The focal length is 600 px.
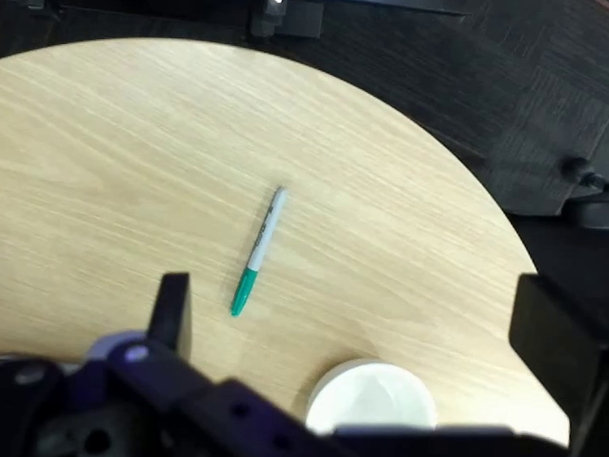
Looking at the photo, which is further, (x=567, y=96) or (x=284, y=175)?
(x=567, y=96)

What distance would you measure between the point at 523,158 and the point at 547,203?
0.446 feet

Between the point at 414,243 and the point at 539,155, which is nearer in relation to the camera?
the point at 414,243

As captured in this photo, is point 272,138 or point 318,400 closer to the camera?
point 272,138

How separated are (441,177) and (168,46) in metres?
0.305

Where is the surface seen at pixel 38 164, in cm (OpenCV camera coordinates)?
(-23.9, -5.7, 51.6)

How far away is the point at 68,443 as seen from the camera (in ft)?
0.349

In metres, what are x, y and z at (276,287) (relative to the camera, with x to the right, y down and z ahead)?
(-0.029, 0.060, 0.606)

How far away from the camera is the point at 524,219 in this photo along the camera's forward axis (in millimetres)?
1000

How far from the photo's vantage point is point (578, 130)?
159.8cm

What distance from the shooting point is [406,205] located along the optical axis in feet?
2.068

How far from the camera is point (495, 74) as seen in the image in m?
1.514

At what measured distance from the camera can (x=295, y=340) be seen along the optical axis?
0.624m

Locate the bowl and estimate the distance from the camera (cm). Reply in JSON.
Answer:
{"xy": [371, 396], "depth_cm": 64.4}

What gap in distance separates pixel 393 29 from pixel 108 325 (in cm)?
110.1

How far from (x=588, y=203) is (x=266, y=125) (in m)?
0.496

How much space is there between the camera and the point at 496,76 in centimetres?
151.6

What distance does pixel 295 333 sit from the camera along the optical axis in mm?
622
